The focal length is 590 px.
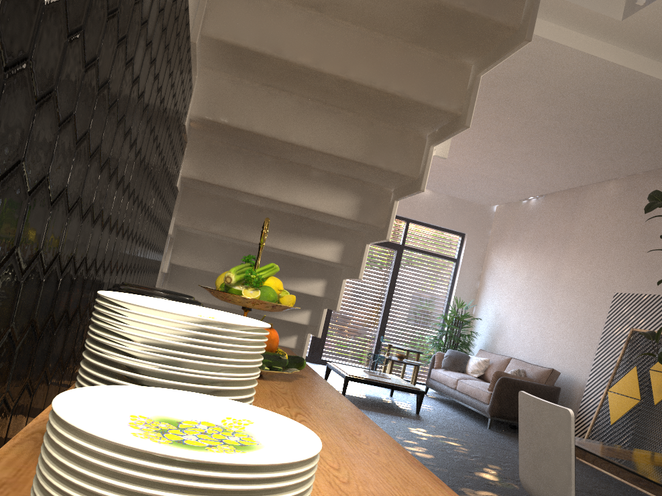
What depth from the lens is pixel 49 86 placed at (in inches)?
21.1

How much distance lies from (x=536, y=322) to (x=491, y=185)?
7.21ft

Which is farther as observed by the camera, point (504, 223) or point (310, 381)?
point (504, 223)

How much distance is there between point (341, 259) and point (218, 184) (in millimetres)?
700

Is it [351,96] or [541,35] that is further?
[541,35]

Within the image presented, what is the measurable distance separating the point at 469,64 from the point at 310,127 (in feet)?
1.91

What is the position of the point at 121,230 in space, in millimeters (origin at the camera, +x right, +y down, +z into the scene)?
(-403, -32, 1146)

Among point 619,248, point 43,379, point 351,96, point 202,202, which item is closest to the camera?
point 43,379

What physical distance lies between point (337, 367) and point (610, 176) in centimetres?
421

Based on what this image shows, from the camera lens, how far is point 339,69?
189 cm

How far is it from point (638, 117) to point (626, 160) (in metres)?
1.31

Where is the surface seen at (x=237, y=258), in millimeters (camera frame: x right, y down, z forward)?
(-464, 53, 2959)

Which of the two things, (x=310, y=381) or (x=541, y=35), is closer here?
(x=310, y=381)

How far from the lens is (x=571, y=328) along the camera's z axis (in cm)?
803

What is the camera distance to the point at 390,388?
720 centimetres

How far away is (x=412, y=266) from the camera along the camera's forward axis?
35.8ft

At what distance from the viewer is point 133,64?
0.90 meters

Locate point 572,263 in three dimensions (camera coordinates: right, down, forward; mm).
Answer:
(3409, 215, 8377)

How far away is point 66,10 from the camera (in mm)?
538

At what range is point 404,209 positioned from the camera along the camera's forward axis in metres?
10.7

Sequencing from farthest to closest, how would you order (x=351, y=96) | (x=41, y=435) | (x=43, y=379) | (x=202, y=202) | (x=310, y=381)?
(x=202, y=202), (x=351, y=96), (x=310, y=381), (x=43, y=379), (x=41, y=435)

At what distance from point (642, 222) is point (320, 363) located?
560 cm

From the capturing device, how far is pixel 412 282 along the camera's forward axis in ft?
35.8
